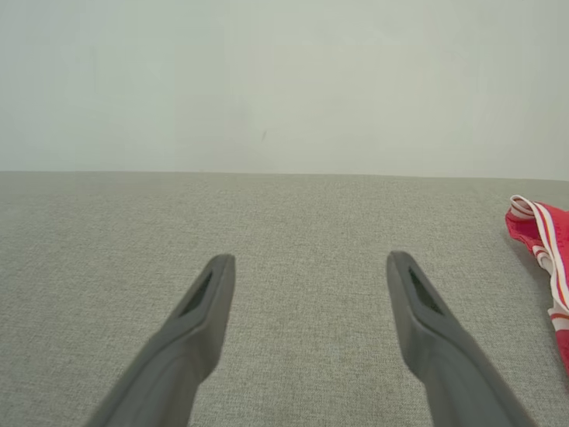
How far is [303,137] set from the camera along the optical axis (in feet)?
2.12

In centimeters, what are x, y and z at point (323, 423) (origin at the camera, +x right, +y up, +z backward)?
(2.0, -10.8, -19.1)

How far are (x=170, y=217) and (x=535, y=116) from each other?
1.852ft

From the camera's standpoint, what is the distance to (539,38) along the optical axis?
0.52 metres

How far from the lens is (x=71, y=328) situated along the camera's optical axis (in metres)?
0.26

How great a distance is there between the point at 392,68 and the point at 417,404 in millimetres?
509

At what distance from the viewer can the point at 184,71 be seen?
631mm

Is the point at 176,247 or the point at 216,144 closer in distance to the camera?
the point at 176,247

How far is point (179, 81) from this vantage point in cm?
63.8

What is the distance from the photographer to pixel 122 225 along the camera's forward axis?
367mm

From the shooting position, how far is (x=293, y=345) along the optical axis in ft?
0.76

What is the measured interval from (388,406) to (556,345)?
115 millimetres

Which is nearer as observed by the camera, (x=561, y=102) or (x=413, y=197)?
(x=413, y=197)

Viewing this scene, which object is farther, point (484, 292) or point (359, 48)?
point (359, 48)

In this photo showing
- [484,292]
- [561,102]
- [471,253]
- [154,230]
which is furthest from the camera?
[561,102]

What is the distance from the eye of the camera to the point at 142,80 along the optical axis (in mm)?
649

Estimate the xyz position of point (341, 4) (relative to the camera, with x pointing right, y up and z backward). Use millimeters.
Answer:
(83, 301, -548)

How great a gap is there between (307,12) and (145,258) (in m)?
0.43

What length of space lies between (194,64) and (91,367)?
1.670ft

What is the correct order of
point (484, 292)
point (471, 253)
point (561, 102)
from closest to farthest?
point (484, 292), point (471, 253), point (561, 102)

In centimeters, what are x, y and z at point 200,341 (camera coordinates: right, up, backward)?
(-1.8, -2.8, -8.4)

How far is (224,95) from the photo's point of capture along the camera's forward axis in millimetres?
638

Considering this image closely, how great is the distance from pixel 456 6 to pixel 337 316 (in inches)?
19.70
